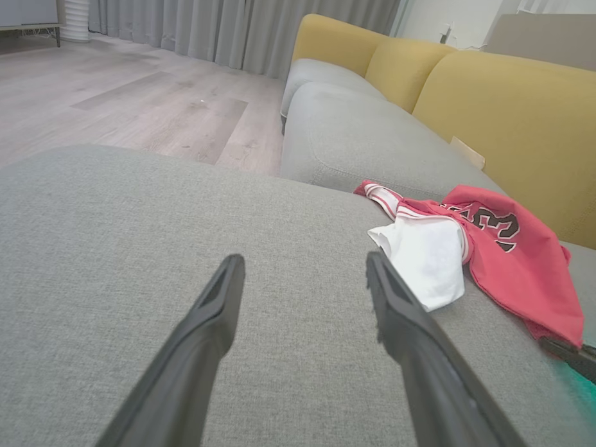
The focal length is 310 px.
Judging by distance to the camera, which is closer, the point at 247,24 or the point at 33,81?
the point at 33,81

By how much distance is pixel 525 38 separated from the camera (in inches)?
54.08

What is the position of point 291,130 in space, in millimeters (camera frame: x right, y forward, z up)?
(-20, 1085, 319)

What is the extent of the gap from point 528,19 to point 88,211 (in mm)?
1883

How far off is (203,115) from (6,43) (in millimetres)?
1609

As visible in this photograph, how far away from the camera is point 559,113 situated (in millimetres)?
763

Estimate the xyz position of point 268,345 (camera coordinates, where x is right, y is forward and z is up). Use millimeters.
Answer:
(-20, 207, -82)

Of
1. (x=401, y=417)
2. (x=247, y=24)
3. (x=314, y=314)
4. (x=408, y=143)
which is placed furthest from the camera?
(x=247, y=24)

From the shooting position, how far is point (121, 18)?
10.448 feet

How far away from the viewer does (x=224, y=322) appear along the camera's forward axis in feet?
0.264

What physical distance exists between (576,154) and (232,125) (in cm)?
152.4

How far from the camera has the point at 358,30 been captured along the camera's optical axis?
2572mm

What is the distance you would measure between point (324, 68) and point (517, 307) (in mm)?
2189

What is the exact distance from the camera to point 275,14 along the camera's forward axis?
324.0 centimetres

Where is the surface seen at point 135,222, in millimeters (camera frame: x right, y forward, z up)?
(-147, 285, 1)

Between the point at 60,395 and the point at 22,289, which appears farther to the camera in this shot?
the point at 22,289

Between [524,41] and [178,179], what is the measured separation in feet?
5.625

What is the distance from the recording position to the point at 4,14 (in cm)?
179.1

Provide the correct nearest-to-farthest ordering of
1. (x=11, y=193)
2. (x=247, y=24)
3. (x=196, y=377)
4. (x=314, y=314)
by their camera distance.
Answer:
(x=196, y=377), (x=314, y=314), (x=11, y=193), (x=247, y=24)

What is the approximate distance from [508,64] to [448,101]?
0.273m

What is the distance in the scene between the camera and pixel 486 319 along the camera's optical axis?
276 millimetres

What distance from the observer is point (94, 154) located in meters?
0.400

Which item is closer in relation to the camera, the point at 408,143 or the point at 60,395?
the point at 60,395
